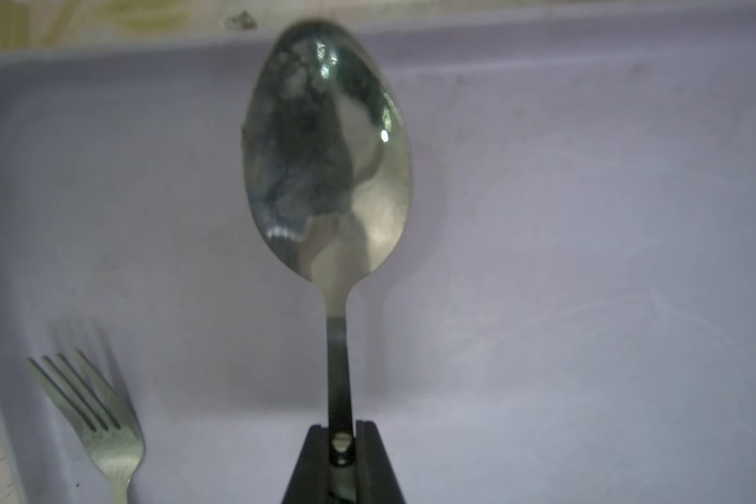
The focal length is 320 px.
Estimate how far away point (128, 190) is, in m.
0.10
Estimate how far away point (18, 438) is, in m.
0.12
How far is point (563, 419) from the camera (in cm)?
11.6
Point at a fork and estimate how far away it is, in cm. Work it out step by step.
Pixel: (101, 419)
Opposite edges: (87, 453), (138, 427)
Size in pixels = √((138 − 87)² + (453 − 427)²) = 57 px
Actual size ≈ 2.2 cm
Distance from the camera = focal length × actual size / size in pixels = 320 × 2.2 / 57 = 12.4 cm
